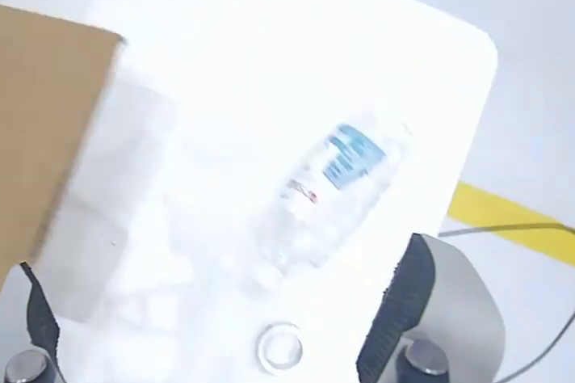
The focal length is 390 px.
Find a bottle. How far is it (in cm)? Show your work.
Pixel: (337, 183)
Edge pixels: (261, 288), (385, 118)
Apparent size = sqrt((385 - 261)^2 + (288 - 118)^2) = 210 px
True size ≈ 18.7 cm
Distance = focal length * true size / apparent size = 390 * 18.7 / 210 = 34.7 cm
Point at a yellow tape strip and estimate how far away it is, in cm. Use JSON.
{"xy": [476, 208], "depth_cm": 95.3}
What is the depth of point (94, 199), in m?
0.36
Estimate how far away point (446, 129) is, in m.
0.37
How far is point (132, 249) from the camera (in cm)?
36.5
